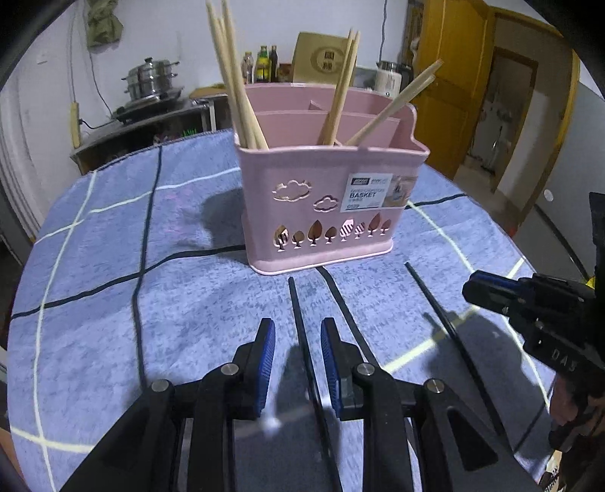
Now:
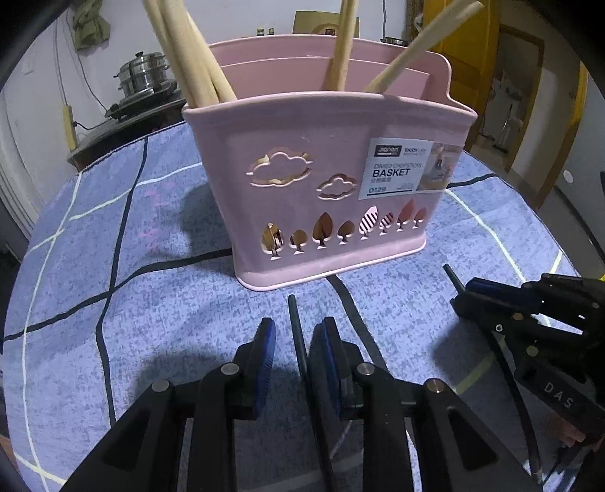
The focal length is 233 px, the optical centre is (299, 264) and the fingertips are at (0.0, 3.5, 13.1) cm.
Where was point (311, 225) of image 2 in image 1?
[307, 228]
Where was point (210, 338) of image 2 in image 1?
[230, 305]
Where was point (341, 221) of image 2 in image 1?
[327, 227]
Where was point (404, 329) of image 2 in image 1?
[372, 305]
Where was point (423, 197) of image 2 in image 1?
[387, 212]
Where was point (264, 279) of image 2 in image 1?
[271, 266]
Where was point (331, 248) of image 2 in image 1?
[320, 245]
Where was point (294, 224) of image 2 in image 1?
[296, 227]
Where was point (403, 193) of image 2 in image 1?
[372, 209]
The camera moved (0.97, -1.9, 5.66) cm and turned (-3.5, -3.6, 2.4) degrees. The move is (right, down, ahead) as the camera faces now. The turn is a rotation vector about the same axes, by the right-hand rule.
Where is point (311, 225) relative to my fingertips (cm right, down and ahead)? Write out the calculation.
In image 1: (307, 228)
Lens distortion: small
Corrected for the turn = (307, 228) rotated by (3.5, 3.6, -2.4) degrees = (320, 212)
Shift in y = 212 − 225 = -13 px
Pixels from centre = 212 − 264 = -52 px
Depth = (focal length × move down − pixels from centre × move ahead) / shift = (233 × (-1.9) − (-52) × 5.66) / (-13) = (-442.7 − (-294.32)) / (-13) = -148.38 / (-13) = 11.4 cm
Right of the camera = (x − centre x) × depth / focal length = (311 − 299) × 11.4 / 233 = 0.6 cm
Down from the camera = (y − centre y) × depth / focal length = (225 − 264) × 11.4 / 233 = -1.9 cm
From the fingertips = (right, down, depth) − fingertips = (0.6, -1.9, 11.4) − (0.0, 3.5, 13.1) = (0.6, -5.4, -1.7) cm
Would the fingertips close on that exact spot? no
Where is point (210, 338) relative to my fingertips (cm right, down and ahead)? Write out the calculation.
In image 1: (230, 305)
Lens distortion: too large to triangulate
Depth ≈ 12.1 cm
Right of the camera ≈ -5.1 cm
Down from the camera ≈ 4.2 cm
From the fingertips = (right, down, depth) − fingertips = (-5.1, 4.2, 12.1) − (0.0, 3.5, 13.1) = (-5.1, 0.7, -1.0) cm
Would the fingertips close on that exact spot? no
